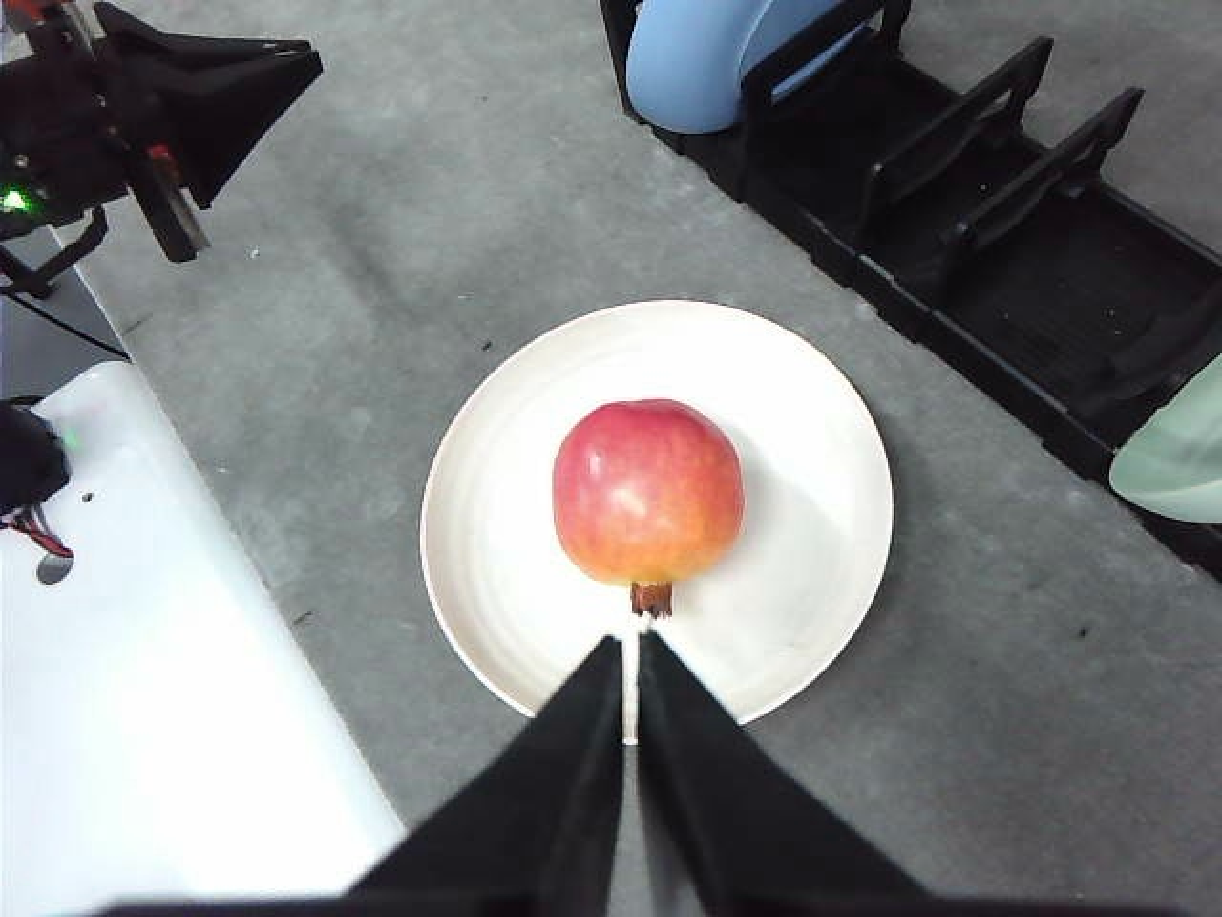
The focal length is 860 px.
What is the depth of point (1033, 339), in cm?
39.0
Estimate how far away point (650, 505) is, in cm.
31.6
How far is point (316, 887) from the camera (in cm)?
34.3
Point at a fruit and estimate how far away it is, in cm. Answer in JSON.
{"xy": [646, 476], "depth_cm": 31.5}
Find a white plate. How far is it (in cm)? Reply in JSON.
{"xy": [757, 625], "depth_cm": 35.8}
